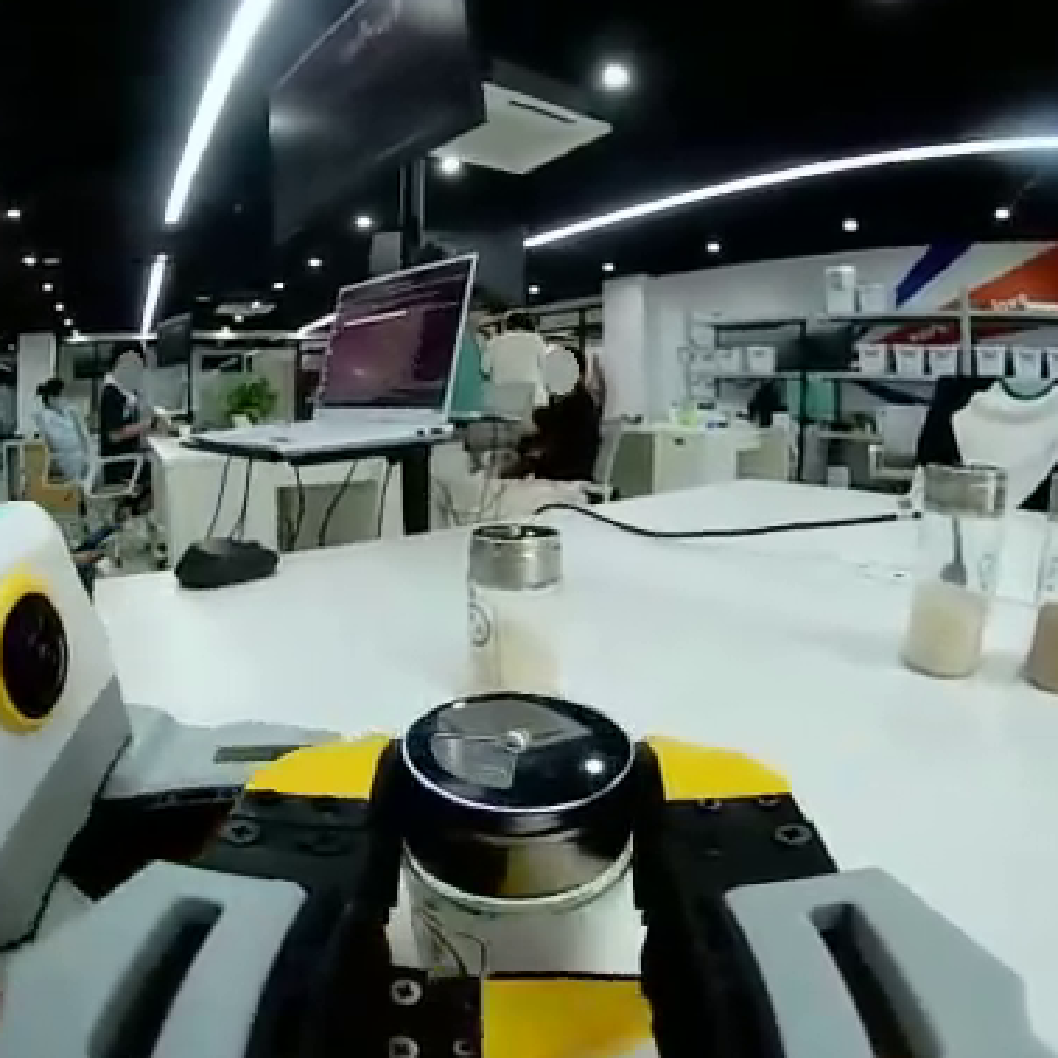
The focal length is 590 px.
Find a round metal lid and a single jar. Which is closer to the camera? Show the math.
Round metal lid: pixel (522, 765), depth ≈ 9.6 cm
Single jar: pixel (513, 605), depth ≈ 26.9 cm
Comparison: 9.6 < 26.9
Closer: round metal lid
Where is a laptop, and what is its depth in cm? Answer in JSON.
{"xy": [390, 356], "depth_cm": 85.8}
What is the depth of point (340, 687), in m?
0.302
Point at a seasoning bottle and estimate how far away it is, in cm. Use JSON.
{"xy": [522, 905], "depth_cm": 8.3}
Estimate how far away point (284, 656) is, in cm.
33.6
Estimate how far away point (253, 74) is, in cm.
247.8
